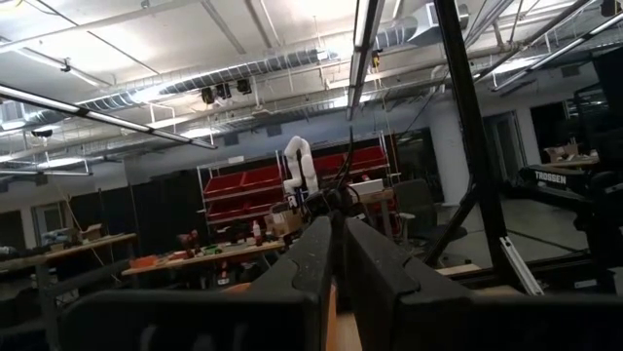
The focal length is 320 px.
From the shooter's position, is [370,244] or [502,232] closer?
[370,244]

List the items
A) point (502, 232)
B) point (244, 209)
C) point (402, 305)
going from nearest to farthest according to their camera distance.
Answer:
point (402, 305) < point (502, 232) < point (244, 209)

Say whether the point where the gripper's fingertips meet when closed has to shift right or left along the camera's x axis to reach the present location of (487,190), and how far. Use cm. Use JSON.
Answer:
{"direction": "right", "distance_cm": 38.7}

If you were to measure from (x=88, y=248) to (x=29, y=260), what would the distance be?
1.464ft

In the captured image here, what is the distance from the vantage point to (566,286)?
0.712 m

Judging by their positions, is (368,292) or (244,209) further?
(244,209)

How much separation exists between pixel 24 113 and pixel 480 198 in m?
4.773

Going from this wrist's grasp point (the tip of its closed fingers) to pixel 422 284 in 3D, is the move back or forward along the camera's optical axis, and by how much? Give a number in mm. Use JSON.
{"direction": "back", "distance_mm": 48}

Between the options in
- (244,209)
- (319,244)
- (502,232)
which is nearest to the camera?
(319,244)

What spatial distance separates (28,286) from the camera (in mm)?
3004

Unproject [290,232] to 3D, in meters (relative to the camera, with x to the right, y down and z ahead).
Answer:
(-0.224, 0.522, 3.043)

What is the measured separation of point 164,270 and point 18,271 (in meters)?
1.533

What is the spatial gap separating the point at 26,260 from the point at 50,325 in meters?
0.620

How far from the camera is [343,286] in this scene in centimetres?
78.3

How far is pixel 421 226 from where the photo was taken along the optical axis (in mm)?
3442

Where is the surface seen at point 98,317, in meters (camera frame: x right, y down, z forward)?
(-0.023, 0.015, 0.034)

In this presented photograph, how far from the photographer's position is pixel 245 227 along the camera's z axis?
10.936 ft

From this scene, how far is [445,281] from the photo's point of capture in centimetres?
6.3

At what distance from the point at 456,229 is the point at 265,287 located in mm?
769

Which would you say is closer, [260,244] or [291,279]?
[291,279]

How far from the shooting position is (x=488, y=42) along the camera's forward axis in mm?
4307

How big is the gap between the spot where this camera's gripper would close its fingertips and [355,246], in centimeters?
2.3

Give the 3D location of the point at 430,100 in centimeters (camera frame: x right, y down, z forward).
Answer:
(199.2, -131.6, 535.6)

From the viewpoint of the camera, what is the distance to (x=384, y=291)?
66 millimetres

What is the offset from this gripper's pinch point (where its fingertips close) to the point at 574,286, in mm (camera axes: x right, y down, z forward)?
(585, 227, 601)

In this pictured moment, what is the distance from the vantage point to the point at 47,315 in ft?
9.274

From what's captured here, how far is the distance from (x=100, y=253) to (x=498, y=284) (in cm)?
385.5
